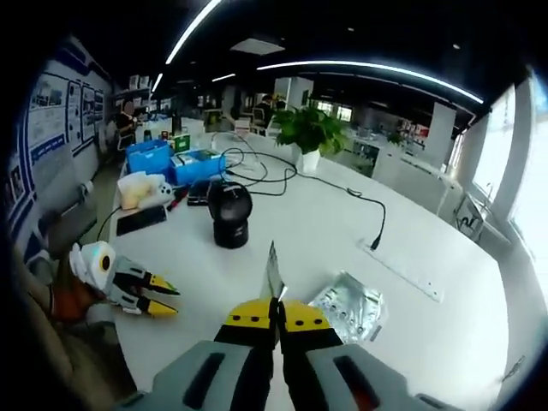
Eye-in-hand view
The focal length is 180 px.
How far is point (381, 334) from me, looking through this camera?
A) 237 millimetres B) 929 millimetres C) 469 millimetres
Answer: A
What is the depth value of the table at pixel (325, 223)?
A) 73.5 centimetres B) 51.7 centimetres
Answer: B
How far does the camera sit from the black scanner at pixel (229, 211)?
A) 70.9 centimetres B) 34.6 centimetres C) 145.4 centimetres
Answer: B
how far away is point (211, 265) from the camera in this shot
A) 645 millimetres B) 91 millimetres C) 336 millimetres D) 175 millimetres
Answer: C
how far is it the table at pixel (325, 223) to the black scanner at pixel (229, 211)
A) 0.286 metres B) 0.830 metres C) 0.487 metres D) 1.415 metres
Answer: A
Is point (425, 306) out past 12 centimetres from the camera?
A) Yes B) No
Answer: A
